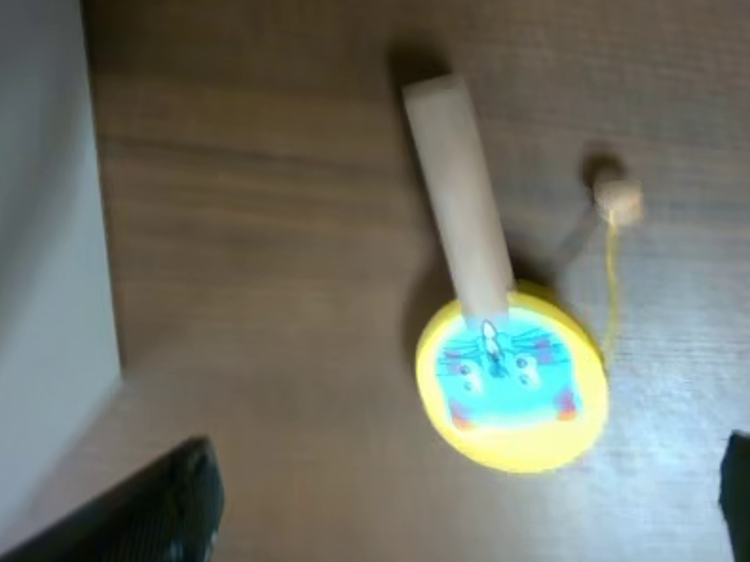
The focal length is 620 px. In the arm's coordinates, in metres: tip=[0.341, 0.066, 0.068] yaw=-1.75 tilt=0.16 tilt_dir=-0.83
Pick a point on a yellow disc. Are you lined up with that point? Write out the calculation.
Yellow disc: pixel (509, 371)
Spot straight below the gripper: (429, 290)
Error right in the picture ~ 0.020 m
Error up in the picture ~ -0.017 m
Picture right, in the arm's axes = (cos(yaw), sin(yaw)) = (cos(-1.75), sin(-1.75)) = (-0.178, -0.984)
Picture up, in the arm's axes = (-sin(yaw), cos(yaw)) = (0.984, -0.178)
Move = error right * picture right + error up * picture up = 0.020 * (-0.178, -0.984) + (-0.017) * (0.984, -0.178) = (-0.020, -0.017) m
Goal = tip + move = (0.341, 0.066) + (-0.020, -0.017) = (0.321, 0.049) m
Distance to move = sqrt((-0.020)**2 + (-0.017)**2) = 0.026 m
Lined up (within 0.02 m)? 0.026 >= 0.02, so no
